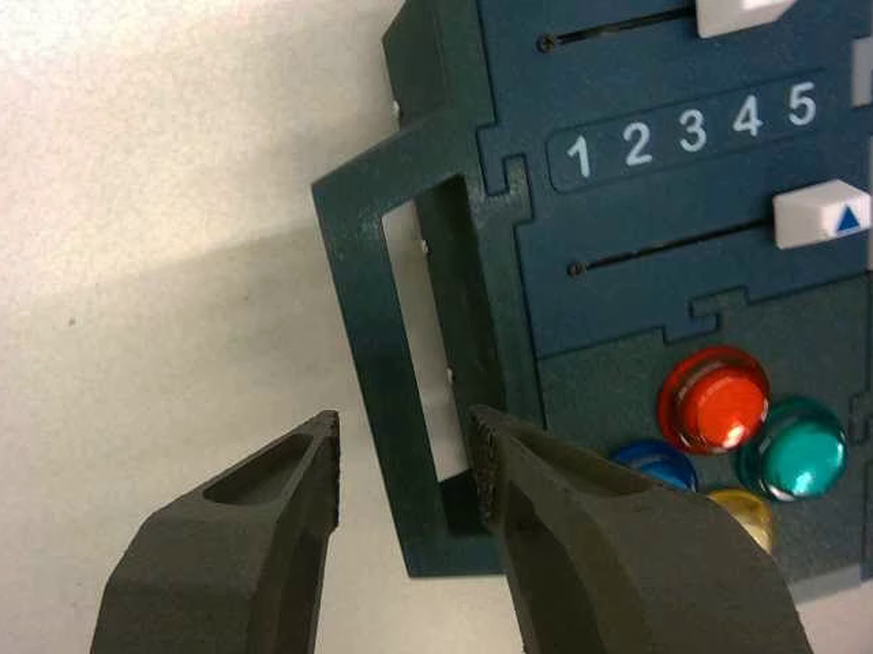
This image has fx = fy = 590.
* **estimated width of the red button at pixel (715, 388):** 1 in.
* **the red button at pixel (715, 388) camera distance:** 6 in.
